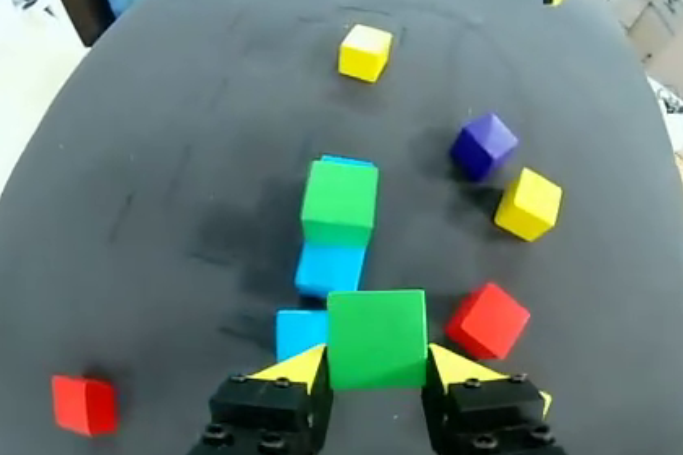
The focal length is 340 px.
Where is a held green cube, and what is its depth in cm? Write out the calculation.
Pixel: (379, 337)
Edge pixels: (327, 342), (426, 337)
Apparent span = sqrt((426 - 327)^2 + (342 - 337)^2) = 99 px
Physical span ≈ 3.0 cm
Distance from the camera = focal length * physical span / apparent span = 340 * 3.0 / 99 = 10.3 cm
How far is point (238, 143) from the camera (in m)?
0.221
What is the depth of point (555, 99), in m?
0.280
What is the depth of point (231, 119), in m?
0.229
